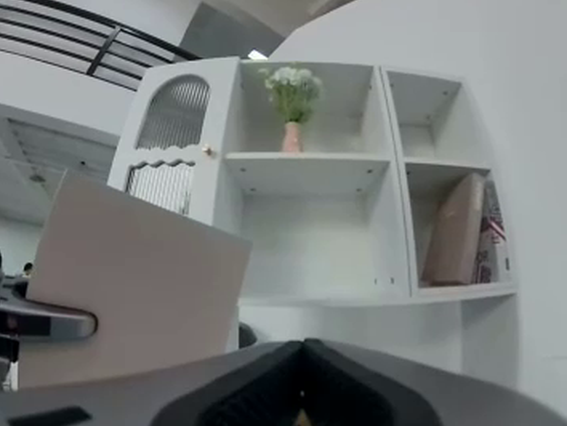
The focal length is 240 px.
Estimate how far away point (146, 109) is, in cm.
55.8
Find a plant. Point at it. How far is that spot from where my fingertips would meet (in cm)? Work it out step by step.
Where the fingertips would meet: pixel (290, 328), depth ≈ 10.7 cm
Plant: pixel (295, 87), depth ≈ 59.2 cm
Ahead = object depth - fingertip depth = 59.2 - 10.7 = 48.5 cm
Right of the fingertips ≈ -2.0 cm
Down from the fingertips ≈ -38.8 cm
Total distance = √(ahead² + right² + down²) = √(48.5² + (-2.0)² + (-38.8)²) = 62.1 cm
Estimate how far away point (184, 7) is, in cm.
250.7
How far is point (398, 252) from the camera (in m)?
0.499
